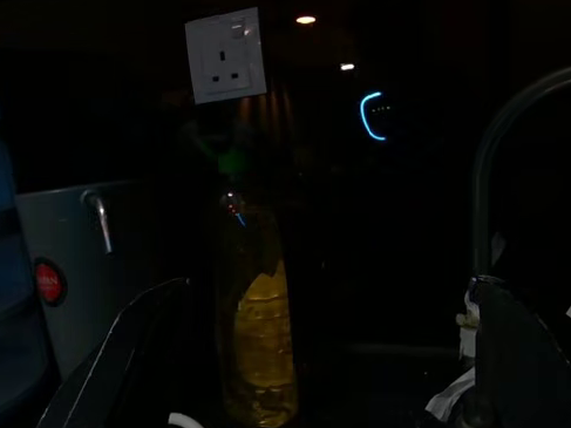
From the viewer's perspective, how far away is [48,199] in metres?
0.420

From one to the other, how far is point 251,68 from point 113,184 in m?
0.175

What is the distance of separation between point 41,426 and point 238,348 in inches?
16.01

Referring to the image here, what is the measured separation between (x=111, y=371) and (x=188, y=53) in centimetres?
46.1

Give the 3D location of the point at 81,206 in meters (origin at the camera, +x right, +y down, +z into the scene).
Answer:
(-0.178, -0.007, 0.413)

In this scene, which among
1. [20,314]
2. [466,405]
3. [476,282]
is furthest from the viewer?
[20,314]

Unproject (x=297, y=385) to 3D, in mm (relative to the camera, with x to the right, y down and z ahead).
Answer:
(12, 166, 454)

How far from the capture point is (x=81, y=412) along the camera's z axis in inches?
2.62

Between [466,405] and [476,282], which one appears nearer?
[476,282]

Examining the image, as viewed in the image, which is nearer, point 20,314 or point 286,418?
point 286,418

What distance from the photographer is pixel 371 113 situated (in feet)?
1.449

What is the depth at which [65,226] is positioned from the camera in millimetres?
416

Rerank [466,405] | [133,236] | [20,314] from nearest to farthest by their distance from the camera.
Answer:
[466,405]
[133,236]
[20,314]

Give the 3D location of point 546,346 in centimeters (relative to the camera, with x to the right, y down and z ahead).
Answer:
(4.3, 2.2, 7.6)

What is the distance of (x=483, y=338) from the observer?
0.310 feet

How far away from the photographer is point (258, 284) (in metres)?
0.434

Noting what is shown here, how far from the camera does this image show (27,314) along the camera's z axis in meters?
0.528

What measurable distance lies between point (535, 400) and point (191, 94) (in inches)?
18.37

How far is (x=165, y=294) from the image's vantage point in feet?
0.302

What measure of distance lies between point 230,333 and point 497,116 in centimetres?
30.6

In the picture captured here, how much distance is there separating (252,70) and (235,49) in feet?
0.090

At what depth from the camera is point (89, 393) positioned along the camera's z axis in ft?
0.227

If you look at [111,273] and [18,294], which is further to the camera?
[18,294]
